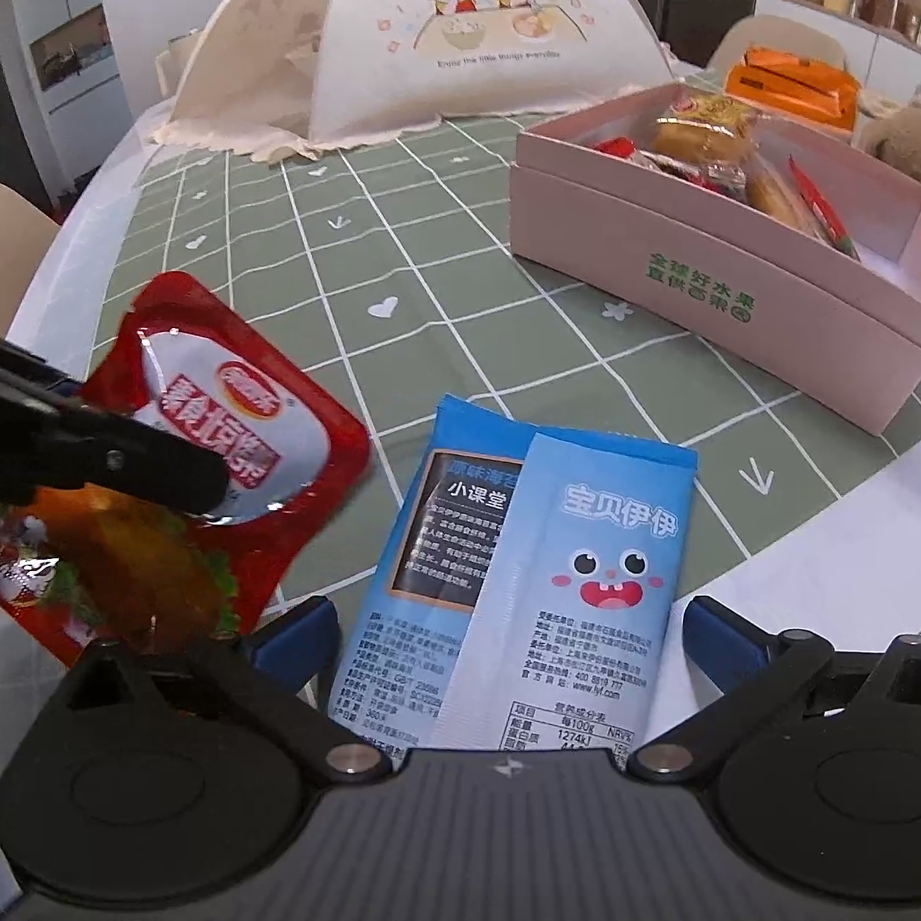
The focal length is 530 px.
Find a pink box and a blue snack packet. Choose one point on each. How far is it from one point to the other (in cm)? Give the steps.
Pink box: at (848, 334), depth ≈ 17.0 cm
Blue snack packet: at (474, 477), depth ≈ 16.3 cm
Offset across the image ≈ 15.3 cm
Depth offset = 17.0 - 16.3 = 0.7 cm
Straight-line distance = √(offset across the image² + depth offset²) = √(15.3² + 0.7²) = 15.3 cm
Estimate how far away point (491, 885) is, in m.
0.04
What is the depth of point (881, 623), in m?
0.15
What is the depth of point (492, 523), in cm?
15.5
